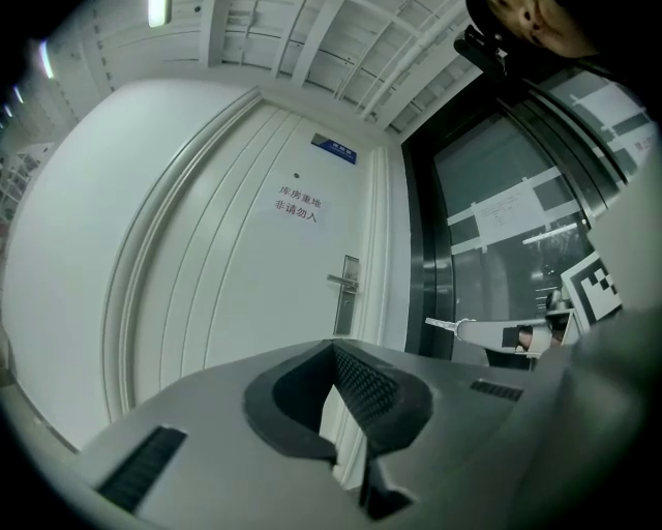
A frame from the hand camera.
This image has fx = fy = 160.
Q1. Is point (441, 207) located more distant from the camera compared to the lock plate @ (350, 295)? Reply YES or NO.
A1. YES

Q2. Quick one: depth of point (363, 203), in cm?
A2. Close to 78.2 cm.

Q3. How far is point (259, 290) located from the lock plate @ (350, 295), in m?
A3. I'd say 0.351 m.

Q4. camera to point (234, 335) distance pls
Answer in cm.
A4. About 44.3 cm.

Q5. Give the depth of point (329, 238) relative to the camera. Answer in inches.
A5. The depth is 26.1 in.

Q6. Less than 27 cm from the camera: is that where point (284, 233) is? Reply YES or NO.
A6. NO

